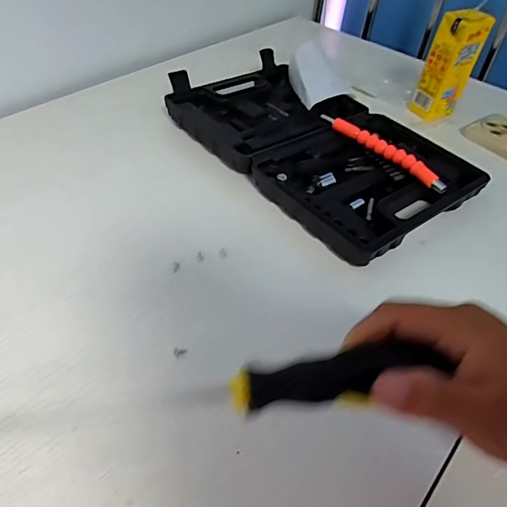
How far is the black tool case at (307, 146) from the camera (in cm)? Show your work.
Opposite edges: (168, 74), (425, 222)
True span ≈ 34.7 cm
Span in pixels = sqrt((425 - 168)^2 + (222 - 74)^2) = 297 px
Focal length ≈ 460 px
Distance from the camera = focal length * true span / span in pixels = 460 * 34.7 / 297 = 53.7 cm
